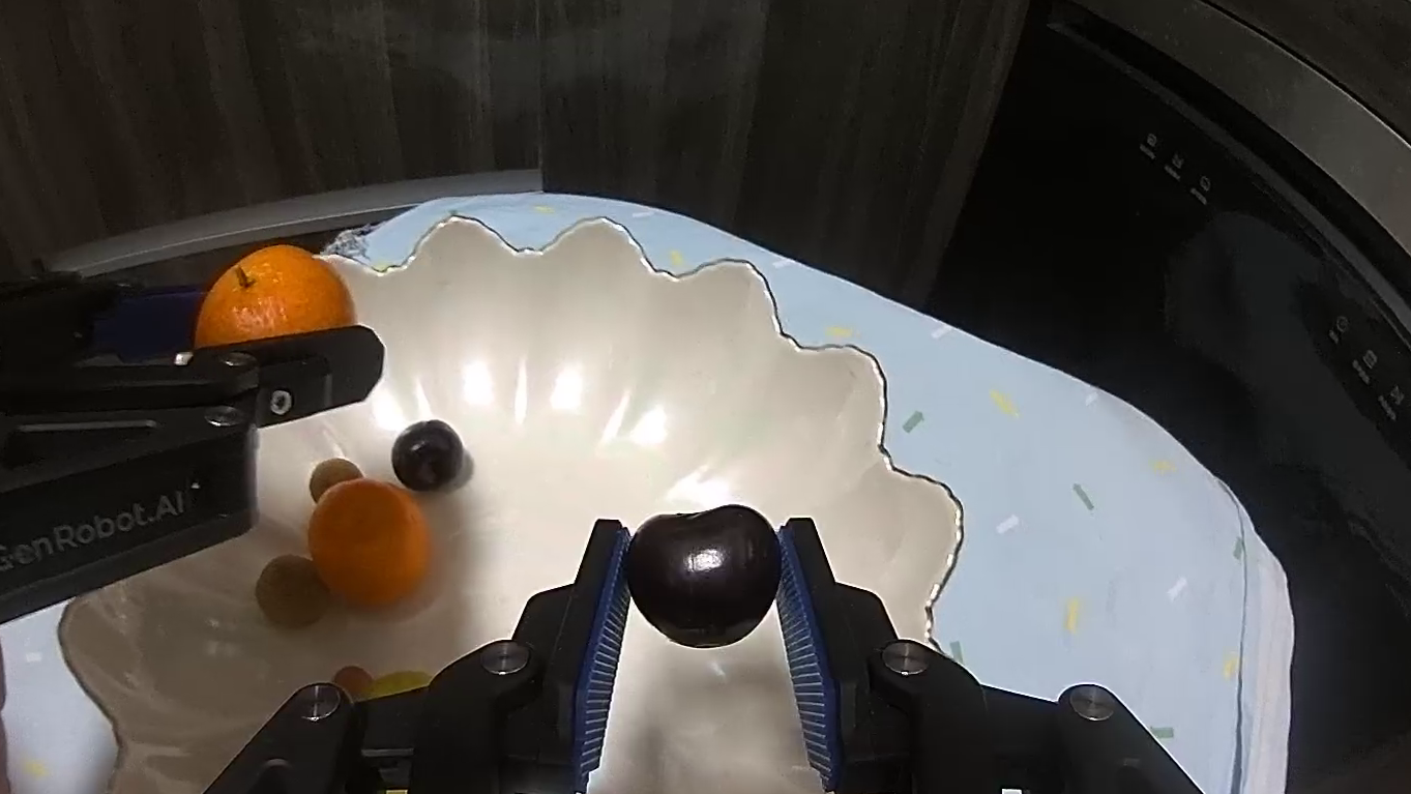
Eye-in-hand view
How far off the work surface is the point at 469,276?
65 mm

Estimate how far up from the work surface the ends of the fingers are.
105 mm

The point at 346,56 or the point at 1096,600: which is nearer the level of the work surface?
the point at 1096,600

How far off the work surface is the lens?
223 mm

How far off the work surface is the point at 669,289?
62 mm

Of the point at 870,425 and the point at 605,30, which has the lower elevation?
the point at 870,425

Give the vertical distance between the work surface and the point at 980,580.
0 mm

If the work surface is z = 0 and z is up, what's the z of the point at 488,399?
27 mm

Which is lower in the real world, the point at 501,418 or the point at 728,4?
the point at 501,418

